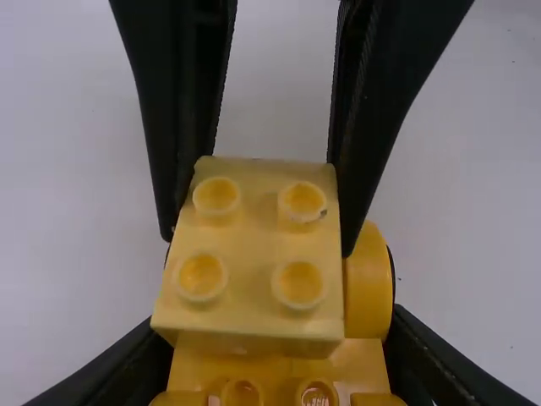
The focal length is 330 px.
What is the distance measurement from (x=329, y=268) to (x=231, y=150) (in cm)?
9.5

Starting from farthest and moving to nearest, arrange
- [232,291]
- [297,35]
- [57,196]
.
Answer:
1. [297,35]
2. [57,196]
3. [232,291]

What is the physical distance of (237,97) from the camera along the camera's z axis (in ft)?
0.561

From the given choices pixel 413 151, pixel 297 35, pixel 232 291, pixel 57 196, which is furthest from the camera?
pixel 297 35

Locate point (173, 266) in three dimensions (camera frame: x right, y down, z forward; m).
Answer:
(-0.021, 0.012, 0.066)

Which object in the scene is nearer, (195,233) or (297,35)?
(195,233)

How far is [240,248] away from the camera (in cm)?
6.8

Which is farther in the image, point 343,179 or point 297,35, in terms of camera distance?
point 297,35

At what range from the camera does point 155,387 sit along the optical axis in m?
0.079

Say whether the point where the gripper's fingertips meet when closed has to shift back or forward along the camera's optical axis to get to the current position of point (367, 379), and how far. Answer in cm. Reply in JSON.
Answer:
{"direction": "back", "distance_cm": 2.0}

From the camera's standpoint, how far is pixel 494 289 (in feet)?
0.370

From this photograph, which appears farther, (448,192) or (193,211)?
(448,192)

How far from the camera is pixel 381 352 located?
0.078 metres

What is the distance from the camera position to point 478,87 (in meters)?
0.187

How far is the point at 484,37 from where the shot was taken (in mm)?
225

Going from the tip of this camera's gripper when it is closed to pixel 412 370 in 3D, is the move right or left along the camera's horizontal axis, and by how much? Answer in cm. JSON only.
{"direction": "right", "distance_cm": 2.9}

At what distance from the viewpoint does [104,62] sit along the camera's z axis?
0.611 ft

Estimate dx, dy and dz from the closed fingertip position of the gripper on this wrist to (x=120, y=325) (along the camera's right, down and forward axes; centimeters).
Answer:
(-4.9, 0.2, 0.6)

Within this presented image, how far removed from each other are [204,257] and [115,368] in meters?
0.026

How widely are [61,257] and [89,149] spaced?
5.4cm

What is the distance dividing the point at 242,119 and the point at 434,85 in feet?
0.370

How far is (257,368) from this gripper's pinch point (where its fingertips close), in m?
0.022

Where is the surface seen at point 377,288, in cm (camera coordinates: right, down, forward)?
(2.4, 2.0, 8.0)

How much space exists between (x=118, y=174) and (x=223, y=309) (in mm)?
98

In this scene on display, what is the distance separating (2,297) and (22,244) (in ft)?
0.063

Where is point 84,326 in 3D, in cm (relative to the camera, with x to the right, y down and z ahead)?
(-5.9, 3.7, 9.9)

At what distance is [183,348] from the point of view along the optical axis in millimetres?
73
